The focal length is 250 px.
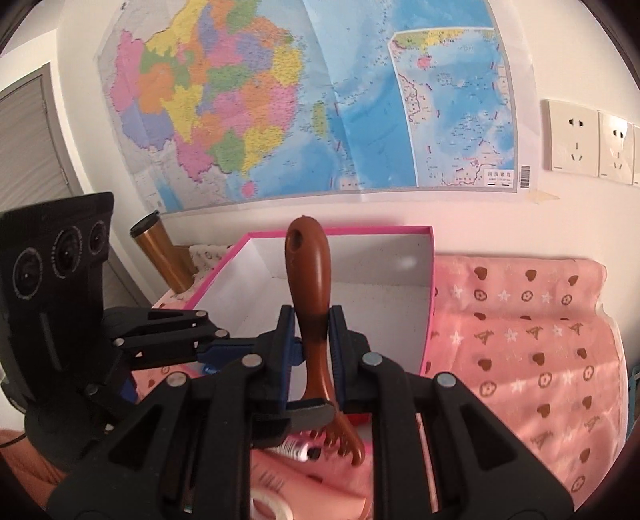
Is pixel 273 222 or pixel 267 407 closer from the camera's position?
pixel 267 407

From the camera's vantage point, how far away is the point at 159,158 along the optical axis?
1.584ft

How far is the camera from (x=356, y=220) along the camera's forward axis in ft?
1.150

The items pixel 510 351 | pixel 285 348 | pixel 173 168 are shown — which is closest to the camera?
pixel 285 348

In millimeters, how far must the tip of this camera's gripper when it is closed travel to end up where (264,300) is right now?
306

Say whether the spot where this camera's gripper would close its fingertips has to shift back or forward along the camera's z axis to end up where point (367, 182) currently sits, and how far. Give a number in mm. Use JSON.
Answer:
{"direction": "forward", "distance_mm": 175}

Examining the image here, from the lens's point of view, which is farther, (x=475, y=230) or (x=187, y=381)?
(x=475, y=230)

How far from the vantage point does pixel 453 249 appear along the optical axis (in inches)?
11.78

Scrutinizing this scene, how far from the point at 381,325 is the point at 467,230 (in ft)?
0.563

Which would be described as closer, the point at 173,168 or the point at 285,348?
the point at 285,348

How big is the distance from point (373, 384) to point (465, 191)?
268mm

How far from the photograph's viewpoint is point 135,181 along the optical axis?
24.23 inches

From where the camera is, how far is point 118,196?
0.785 m

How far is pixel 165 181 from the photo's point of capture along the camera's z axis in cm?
52.4

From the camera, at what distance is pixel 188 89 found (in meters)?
0.327

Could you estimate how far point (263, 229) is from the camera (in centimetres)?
45.7

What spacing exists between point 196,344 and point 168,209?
603 mm

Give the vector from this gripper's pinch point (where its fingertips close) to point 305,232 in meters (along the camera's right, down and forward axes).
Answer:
(-0.004, -0.045, -0.011)

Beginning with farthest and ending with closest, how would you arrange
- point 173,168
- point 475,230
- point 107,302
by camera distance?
point 107,302 > point 173,168 > point 475,230

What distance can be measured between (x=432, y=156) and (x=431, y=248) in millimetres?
107

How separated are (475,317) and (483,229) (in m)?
0.117

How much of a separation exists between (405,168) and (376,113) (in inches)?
2.91

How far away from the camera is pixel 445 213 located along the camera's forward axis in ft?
0.912

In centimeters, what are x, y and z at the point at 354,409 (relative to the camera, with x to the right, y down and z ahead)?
(1.4, 5.1, 6.6)

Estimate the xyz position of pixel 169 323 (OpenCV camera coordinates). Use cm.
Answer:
(-8.5, 4.4, 12.7)

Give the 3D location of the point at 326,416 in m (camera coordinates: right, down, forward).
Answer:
(0.007, 0.070, 0.087)

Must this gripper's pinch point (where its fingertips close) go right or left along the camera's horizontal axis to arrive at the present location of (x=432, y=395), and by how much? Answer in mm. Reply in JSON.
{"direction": "right", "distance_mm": 37}
